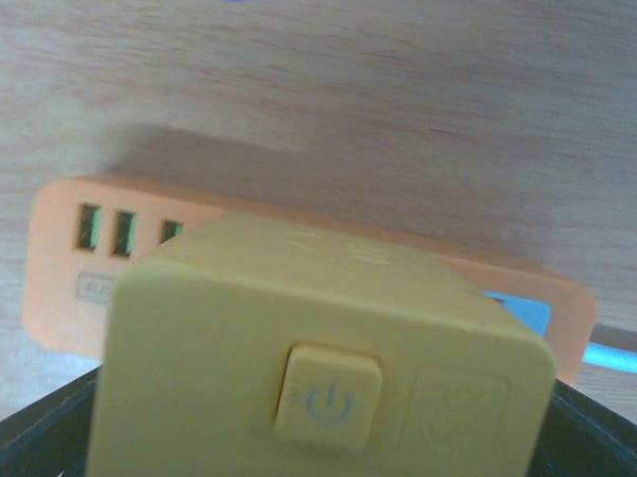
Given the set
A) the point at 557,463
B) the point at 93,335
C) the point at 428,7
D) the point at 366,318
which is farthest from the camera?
the point at 428,7

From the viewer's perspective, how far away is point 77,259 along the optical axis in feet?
0.36

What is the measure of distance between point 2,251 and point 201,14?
10.3cm

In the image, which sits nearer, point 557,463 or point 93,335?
point 557,463

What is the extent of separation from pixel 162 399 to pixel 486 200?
12.3 cm

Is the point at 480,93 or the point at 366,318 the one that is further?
the point at 480,93

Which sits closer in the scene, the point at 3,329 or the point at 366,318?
the point at 366,318

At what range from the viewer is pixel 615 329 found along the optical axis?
0.500 ft

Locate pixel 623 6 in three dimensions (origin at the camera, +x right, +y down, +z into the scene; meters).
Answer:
(0.100, -0.076, 0.135)

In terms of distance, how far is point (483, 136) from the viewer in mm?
140

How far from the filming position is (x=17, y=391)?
5.79 inches

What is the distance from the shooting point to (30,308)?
11.1 centimetres

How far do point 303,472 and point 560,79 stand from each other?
144mm

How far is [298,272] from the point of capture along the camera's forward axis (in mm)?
61

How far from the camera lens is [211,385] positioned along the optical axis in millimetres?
53

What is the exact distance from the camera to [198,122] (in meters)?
0.14

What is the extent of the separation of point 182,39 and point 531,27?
113 mm

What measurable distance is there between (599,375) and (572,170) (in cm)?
7.7

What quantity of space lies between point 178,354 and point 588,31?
15.9 cm

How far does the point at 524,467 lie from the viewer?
0.186 feet

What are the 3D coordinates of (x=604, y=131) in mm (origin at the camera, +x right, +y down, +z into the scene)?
(98, -37, 141)

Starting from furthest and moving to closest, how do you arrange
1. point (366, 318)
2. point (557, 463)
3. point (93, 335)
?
point (93, 335) → point (557, 463) → point (366, 318)

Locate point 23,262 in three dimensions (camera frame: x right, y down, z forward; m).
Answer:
(-0.100, 0.008, 0.140)
